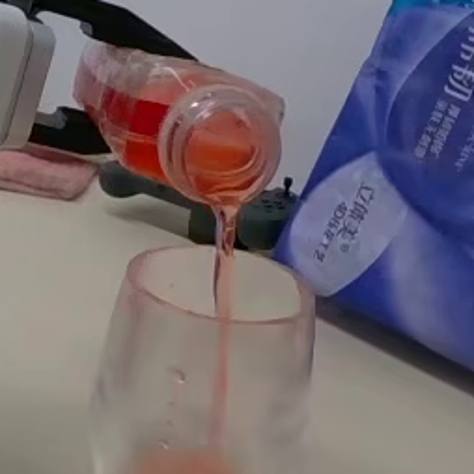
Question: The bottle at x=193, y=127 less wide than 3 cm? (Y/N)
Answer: N

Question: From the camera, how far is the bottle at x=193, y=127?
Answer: 25.4 cm, roughly.

